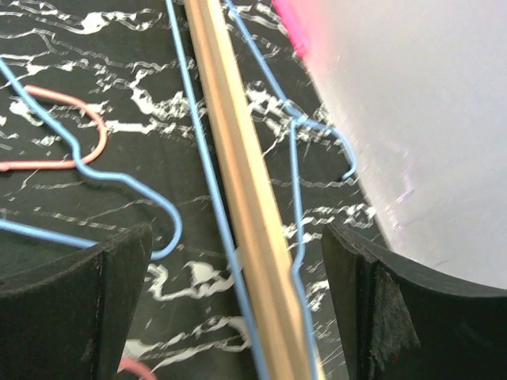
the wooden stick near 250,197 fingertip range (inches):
2
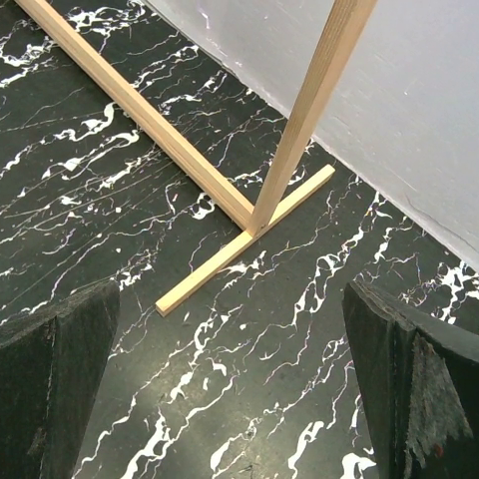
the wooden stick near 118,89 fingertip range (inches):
16
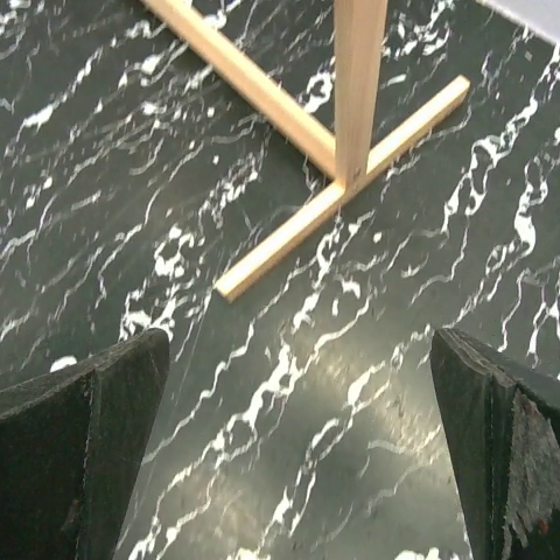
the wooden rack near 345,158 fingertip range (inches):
8
